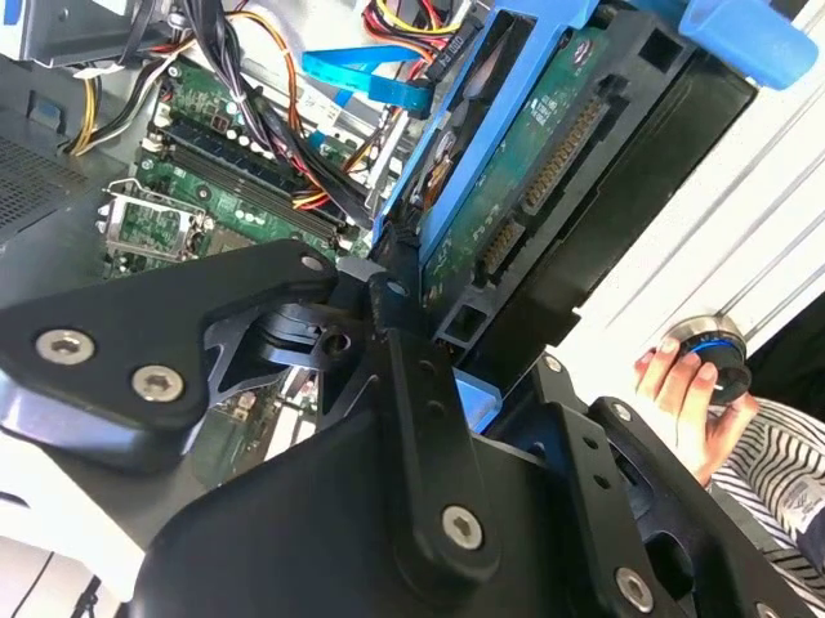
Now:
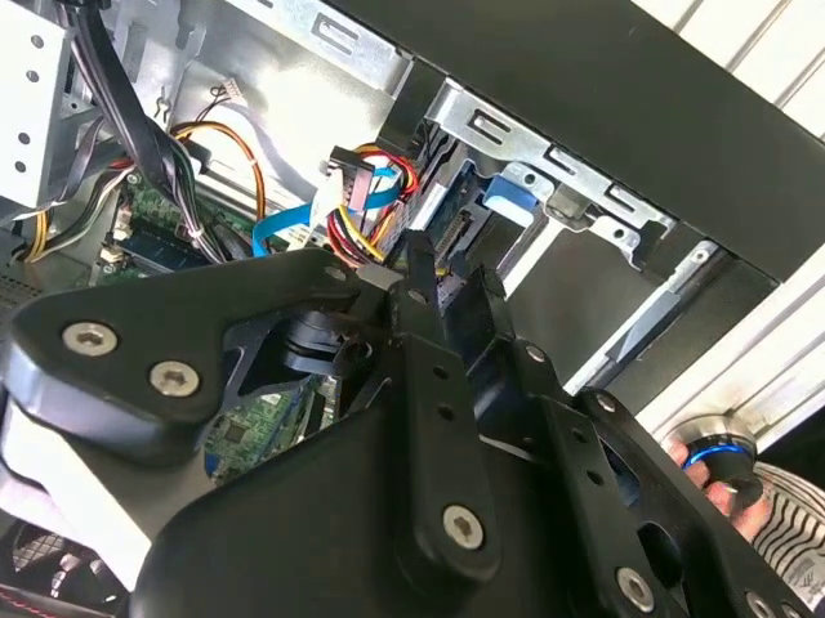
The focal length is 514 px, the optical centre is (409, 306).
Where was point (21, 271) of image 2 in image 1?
[67, 161]
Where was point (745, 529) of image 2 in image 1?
[736, 424]
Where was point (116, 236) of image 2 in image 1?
[158, 123]
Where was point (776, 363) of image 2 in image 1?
[762, 262]
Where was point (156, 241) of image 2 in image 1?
[193, 131]
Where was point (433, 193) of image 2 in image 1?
[457, 9]
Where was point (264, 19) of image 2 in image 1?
out of view
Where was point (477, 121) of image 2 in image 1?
out of view
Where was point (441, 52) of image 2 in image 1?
out of view
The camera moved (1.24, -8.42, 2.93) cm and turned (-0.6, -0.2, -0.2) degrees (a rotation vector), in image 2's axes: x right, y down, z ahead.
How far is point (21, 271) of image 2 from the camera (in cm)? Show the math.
In image 1: (67, 161)
Lens distortion: small
Without the rotation = (67, 161) rotated by (0.6, 0.2, 0.2) degrees = (69, 154)
Shift in y = 154 − 271 = -117 px
Pixels from centre = 154 − 306 = -152 px
Depth = (focal length × move down − pixels from centre × move ahead) / shift = (514 × (-8.42) − (-152) × 2.93) / (-117) = (-4327.88 − (-445.36)) / (-117) = -3882.52 / (-117) = 33.2 cm
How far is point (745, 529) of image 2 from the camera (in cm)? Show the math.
In image 1: (736, 424)
Lens distortion: small
Without the rotation = (736, 424) rotated by (0.6, 0.2, 0.2) degrees = (737, 420)
Shift in y = 420 − 529 = -109 px
Pixels from centre = 420 − 306 = 114 px
Depth = (focal length × move down − pixels from centre × move ahead) / shift = (514 × (-8.42) − 114 × 2.93) / (-109) = (-4327.88 − 334.02) / (-109) = -4661.9 / (-109) = 42.8 cm
